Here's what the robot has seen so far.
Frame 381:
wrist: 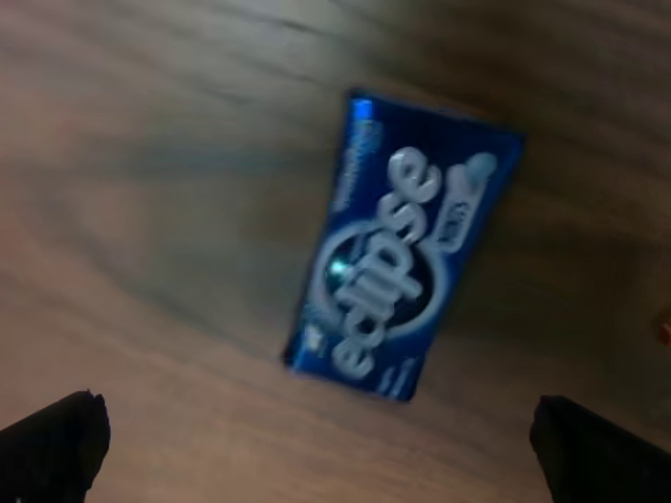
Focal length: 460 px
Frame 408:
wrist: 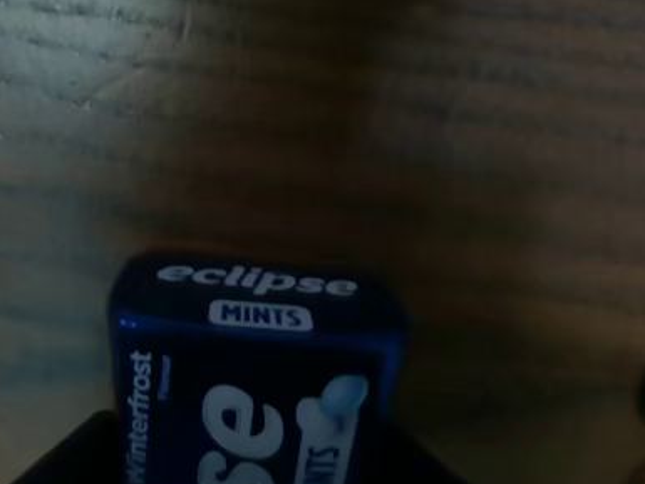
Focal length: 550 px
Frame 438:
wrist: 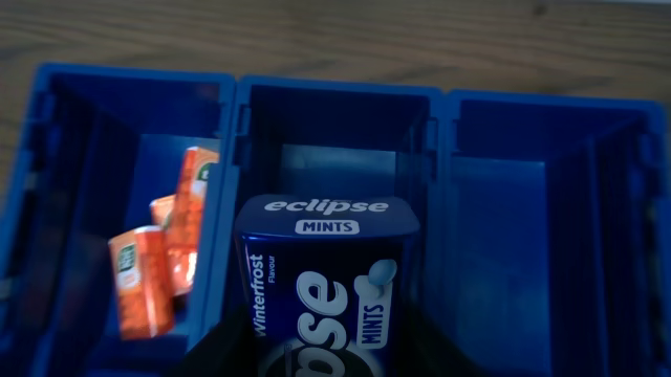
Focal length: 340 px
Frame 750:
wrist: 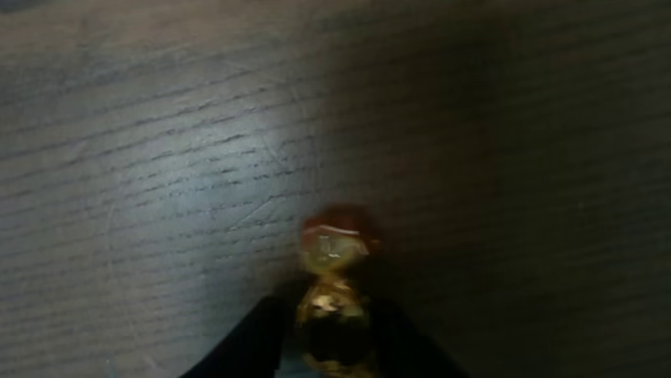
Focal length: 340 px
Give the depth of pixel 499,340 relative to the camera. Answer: Around 101 mm.
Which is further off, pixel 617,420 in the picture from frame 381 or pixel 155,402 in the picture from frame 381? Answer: It's pixel 155,402 in the picture from frame 381.
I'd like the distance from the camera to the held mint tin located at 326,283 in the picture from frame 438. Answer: Roughly 64 mm.
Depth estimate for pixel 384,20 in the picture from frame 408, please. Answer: Estimated at 79 mm.
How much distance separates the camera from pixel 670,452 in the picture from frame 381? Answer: Somewhere near 144 mm.
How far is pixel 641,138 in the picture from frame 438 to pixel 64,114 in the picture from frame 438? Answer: It comes to 279 mm.
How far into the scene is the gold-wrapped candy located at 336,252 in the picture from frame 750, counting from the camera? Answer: Roughly 86 mm.
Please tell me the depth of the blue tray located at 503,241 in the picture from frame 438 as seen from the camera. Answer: Roughly 227 mm.
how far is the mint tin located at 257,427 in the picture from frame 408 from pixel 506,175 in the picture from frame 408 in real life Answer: The distance is about 53 mm.
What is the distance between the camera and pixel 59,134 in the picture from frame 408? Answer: Its depth is about 78 mm.
